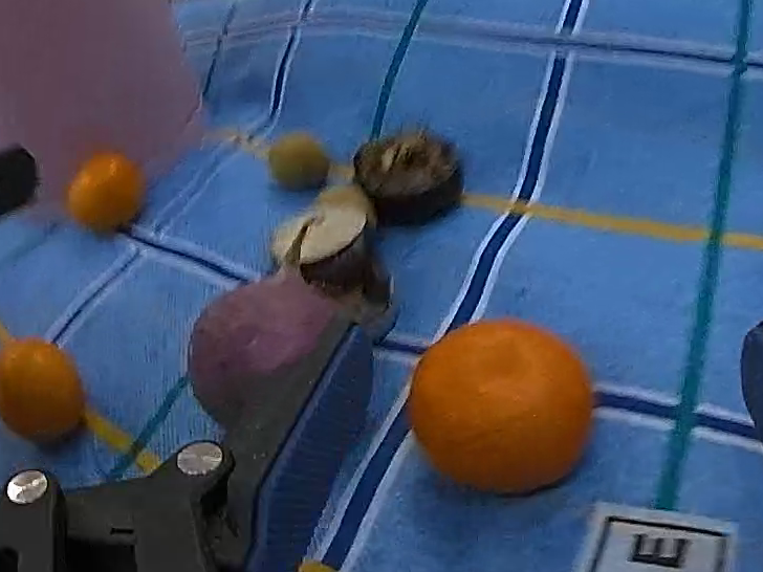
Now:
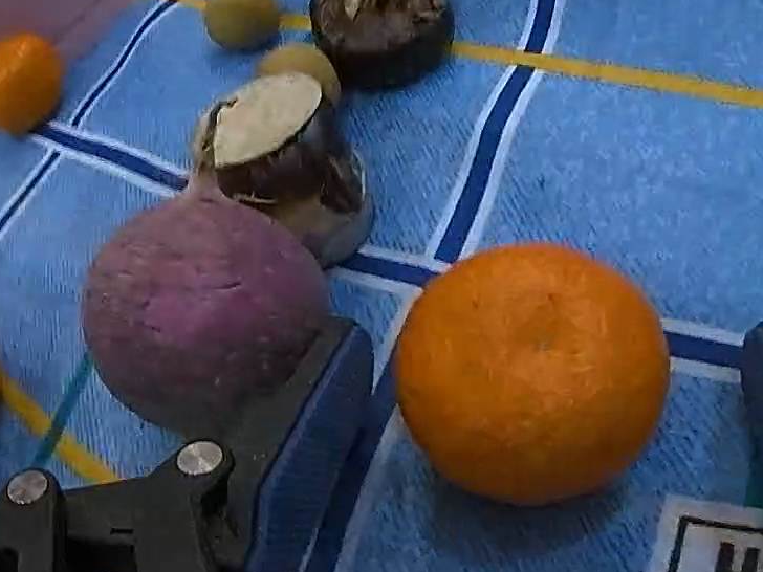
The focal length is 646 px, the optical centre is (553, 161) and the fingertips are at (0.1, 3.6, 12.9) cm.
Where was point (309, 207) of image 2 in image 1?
[356, 298]
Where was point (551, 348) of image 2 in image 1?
[511, 376]
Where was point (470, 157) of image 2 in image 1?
[471, 273]
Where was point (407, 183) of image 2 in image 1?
[424, 290]
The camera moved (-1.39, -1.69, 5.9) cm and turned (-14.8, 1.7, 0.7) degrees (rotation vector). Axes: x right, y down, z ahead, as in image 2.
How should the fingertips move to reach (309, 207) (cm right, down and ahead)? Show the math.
Same point in image 1: (356, 298)
Lens distortion: too large to triangulate
Estimated depth ≈ 13.5 cm
Right of the camera ≈ -5.4 cm
Down from the camera ≈ 1.0 cm
Offset = (right, down, depth) - fingertips = (-5.4, 1.0, 13.5) - (0.1, 3.6, 12.9) = (-5.5, -2.6, 0.6) cm
Between the fingers? no
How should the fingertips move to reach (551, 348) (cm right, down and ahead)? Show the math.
Same point in image 1: (511, 376)
Lens distortion: small
Without the rotation = (511, 376) rotated by (14.8, -1.7, -0.7) degrees = (496, 203)
Shift in y = 203 - 348 = -145 px
Pixels from centre = 203 - 161 = 42 px
Depth = (focal length × move down - pixels from centre × move ahead) / shift = (646 × (-1.69) - 42 × 5.9) / (-145) = (-1091.74 - 247.8) / (-145) = -1339.54 / (-145) = 9.2 cm
Right of the camera = (x - centre x) × depth / focal length = (551 - 553) × 9.2 / 646 = 0.0 cm
Down from the camera = (y - centre y) × depth / focal length = (348 - 161) × 9.2 / 646 = 2.7 cm
Offset = (right, down, depth) - fingertips = (0.0, 2.7, 9.2) - (0.1, 3.6, 12.9) = (-0.1, -0.9, -3.7) cm
Between the fingers? no
